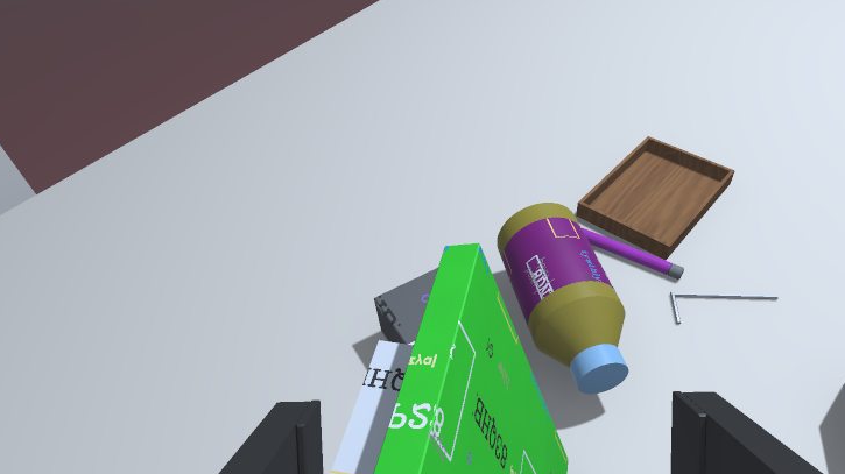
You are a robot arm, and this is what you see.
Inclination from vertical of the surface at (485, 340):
16 deg
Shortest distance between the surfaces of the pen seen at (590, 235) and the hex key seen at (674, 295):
1 centimeter
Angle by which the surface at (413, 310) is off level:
0 deg
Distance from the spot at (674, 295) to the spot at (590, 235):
7 centimeters
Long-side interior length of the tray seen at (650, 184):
10 centimeters
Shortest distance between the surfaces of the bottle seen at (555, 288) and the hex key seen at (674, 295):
5 centimeters
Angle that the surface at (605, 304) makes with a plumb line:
48 deg
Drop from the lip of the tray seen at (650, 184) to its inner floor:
1 centimeter
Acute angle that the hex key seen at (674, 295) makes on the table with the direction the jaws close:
6 deg
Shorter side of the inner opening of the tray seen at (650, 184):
7 centimeters
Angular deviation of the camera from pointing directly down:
46 deg
